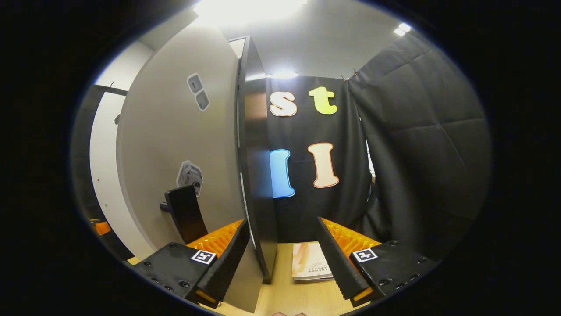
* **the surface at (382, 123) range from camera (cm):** 57.6
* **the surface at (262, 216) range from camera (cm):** 37.4
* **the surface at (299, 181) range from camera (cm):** 80.8
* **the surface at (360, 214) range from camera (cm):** 77.7
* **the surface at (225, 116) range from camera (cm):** 23.8
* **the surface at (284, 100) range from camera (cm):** 86.8
